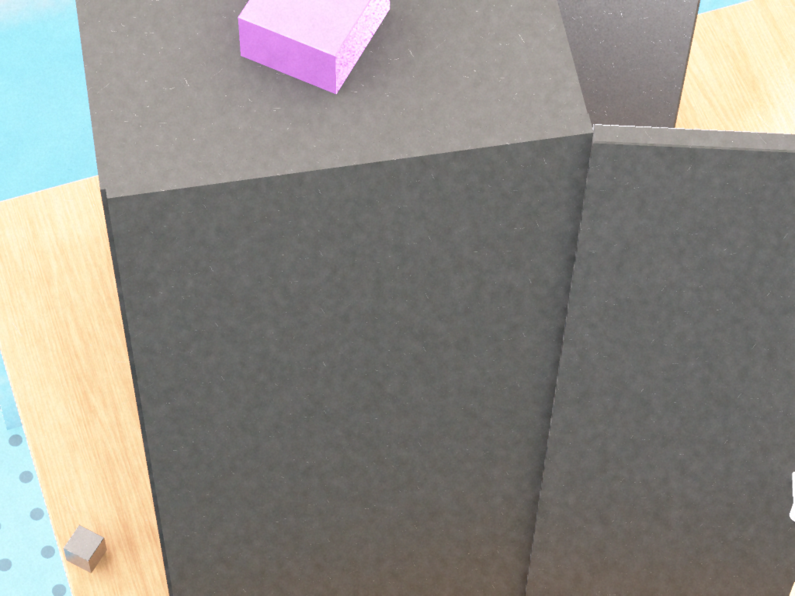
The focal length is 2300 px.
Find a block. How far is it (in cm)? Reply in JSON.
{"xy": [85, 549], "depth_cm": 199.3}
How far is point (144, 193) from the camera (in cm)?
136.5
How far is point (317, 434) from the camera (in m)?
1.66
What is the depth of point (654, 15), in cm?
190.0
